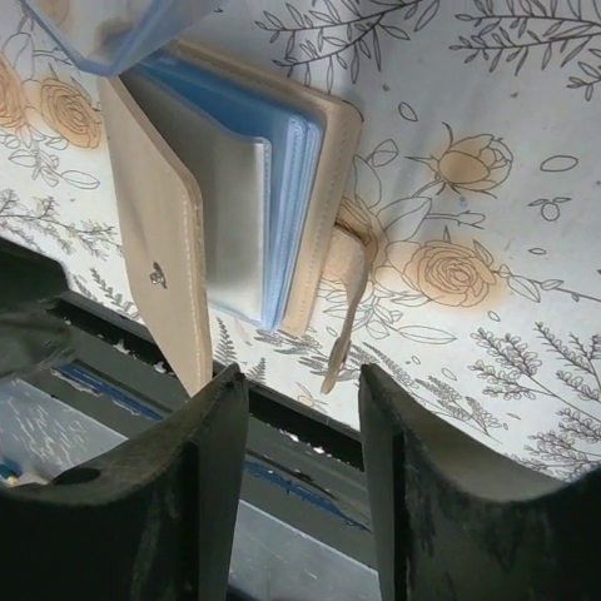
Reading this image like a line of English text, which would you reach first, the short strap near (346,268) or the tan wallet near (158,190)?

the tan wallet

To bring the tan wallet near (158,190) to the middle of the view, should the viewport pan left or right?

left

